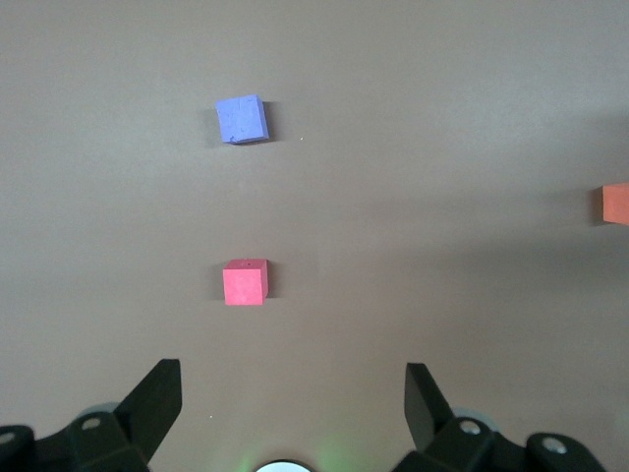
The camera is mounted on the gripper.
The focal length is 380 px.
- In a mirrored copy of the camera image, which side of the orange block near 614,194 would the purple-blue cube near 241,113 appear on: right or left?
= right
- Which way, left or right in the image, would the pinkish-red cube near 246,279 be shoved if the orange block near 614,194 were pushed straight into it?
= left
